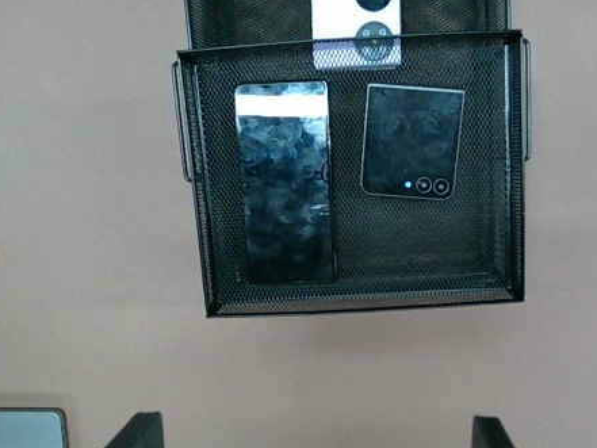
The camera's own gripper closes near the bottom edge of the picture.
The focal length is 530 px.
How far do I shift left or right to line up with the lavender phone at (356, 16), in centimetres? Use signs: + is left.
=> -1.4
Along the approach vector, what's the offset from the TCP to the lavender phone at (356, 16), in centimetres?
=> 30.2
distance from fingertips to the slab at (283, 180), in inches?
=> 10.8
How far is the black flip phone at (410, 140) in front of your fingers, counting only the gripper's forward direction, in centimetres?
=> 25.0
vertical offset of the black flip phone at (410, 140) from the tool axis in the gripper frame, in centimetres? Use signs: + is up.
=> 10.5
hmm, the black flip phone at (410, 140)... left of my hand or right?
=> right
